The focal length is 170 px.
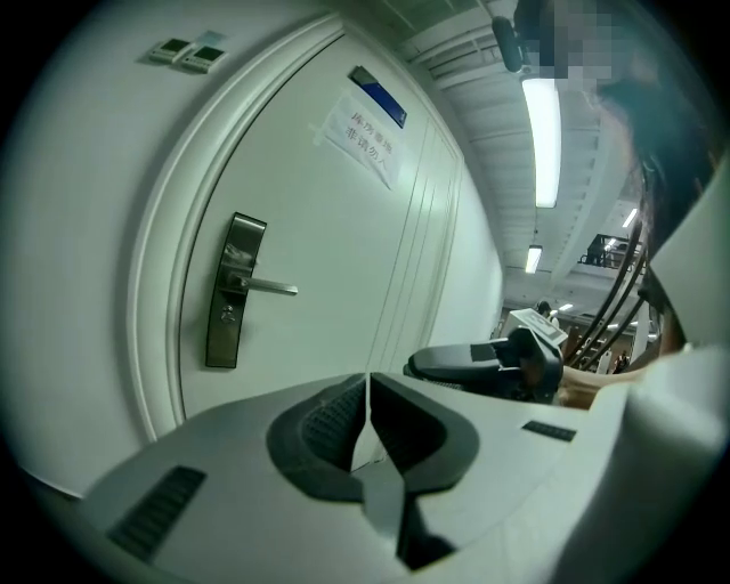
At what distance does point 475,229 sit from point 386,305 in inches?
46.72

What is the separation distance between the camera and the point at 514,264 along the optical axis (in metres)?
3.070

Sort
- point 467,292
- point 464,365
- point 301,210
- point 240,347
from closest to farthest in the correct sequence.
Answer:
point 464,365 < point 240,347 < point 301,210 < point 467,292

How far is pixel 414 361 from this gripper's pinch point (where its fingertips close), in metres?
0.052

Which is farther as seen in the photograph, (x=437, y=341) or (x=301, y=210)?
(x=437, y=341)

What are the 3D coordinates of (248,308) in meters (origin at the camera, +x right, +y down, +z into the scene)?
(-0.256, 0.037, 0.333)

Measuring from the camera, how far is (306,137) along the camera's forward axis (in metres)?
0.340

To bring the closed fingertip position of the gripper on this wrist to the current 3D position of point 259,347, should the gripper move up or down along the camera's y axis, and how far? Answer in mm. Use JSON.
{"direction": "down", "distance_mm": 78}

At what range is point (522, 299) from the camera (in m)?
3.600

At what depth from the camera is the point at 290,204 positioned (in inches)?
14.12

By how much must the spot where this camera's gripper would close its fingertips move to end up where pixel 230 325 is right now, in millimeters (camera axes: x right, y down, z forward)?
(-290, 18, 194)

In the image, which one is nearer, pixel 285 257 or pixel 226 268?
pixel 226 268

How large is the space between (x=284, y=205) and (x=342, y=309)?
32.0 centimetres

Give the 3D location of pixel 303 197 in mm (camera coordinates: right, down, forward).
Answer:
(-149, -229, 376)

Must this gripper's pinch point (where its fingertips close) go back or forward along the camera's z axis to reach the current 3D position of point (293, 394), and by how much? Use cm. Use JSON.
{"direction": "back", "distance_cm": 3.5}

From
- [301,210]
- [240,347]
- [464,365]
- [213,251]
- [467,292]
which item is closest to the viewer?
[464,365]

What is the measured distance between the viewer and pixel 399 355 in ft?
2.492

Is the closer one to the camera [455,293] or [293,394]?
[293,394]

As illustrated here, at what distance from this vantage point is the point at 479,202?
4.314 ft

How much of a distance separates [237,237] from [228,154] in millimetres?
187

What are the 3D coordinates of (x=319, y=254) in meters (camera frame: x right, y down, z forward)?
(-0.118, -0.096, 0.433)

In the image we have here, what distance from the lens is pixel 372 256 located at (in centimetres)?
55.3

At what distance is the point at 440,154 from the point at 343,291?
0.944 meters

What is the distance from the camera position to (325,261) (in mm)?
447

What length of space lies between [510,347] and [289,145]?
552 millimetres

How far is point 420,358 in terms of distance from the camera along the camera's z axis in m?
0.144

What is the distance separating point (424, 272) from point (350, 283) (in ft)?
1.398
